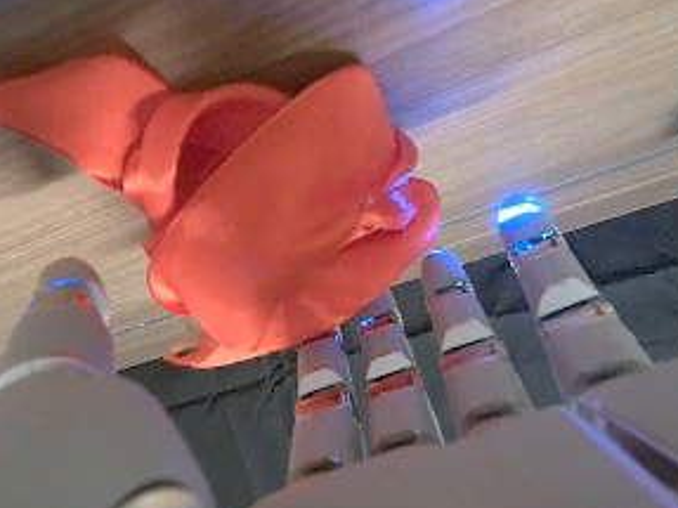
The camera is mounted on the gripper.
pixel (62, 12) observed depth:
10 cm
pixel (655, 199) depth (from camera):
60 cm
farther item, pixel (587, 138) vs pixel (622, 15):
Pixel (587, 138)
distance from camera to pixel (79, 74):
11 cm
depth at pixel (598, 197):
49 cm
